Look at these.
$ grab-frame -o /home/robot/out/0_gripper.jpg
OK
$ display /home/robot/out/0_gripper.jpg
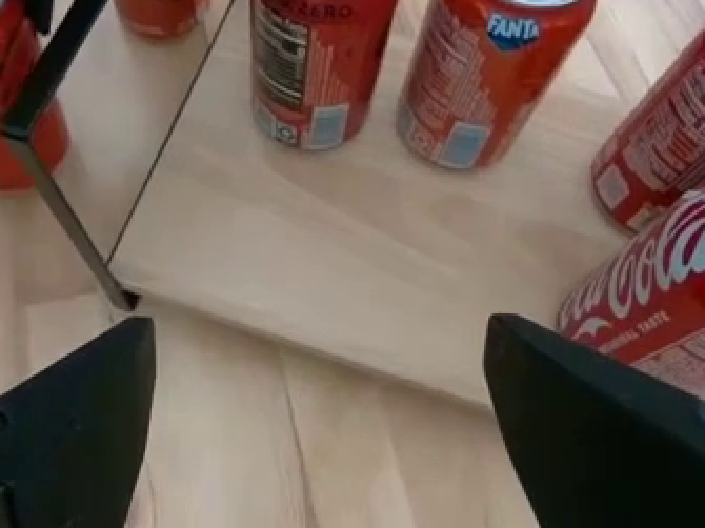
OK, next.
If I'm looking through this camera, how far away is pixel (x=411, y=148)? I'd say 380 millimetres.
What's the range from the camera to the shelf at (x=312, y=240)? Somewhere near 353 millimetres.
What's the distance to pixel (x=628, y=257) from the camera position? I'd say 289 millimetres.
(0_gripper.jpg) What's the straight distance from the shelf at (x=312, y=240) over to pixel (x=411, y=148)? Somewhere around 79 millimetres.
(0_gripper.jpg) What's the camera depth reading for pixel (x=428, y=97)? About 340 millimetres from the camera.
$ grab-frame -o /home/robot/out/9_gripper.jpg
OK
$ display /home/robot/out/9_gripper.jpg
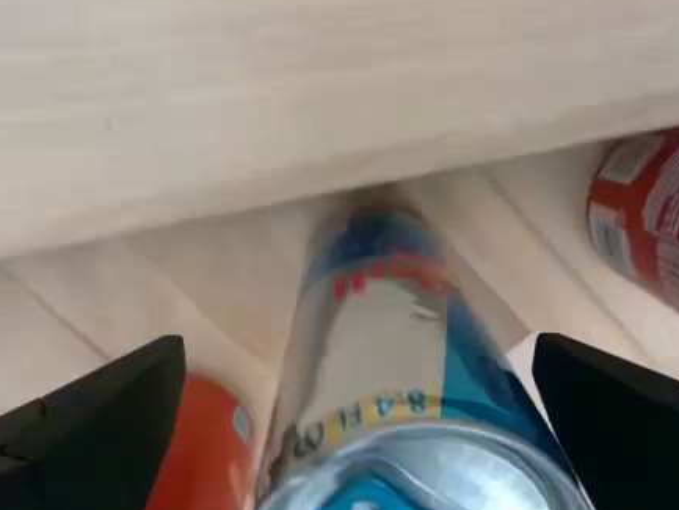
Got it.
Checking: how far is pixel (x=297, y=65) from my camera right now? Close to 142 millimetres.
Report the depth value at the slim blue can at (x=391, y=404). Roughly 77 millimetres.
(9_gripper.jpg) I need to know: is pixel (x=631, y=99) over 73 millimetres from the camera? yep
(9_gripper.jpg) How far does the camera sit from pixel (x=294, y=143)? 147 millimetres from the camera.
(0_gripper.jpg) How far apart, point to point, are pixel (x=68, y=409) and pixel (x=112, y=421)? I get 13 millimetres.
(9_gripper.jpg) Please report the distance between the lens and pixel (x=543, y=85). Its depth is about 142 millimetres.
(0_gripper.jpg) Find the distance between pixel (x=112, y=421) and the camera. The camera is 82 millimetres from pixel (x=112, y=421).
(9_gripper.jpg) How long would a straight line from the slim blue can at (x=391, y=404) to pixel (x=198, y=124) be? I get 104 millimetres.
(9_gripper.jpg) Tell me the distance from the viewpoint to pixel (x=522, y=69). Roughly 141 millimetres from the viewpoint.
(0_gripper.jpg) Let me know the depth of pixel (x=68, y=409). Around 71 millimetres.
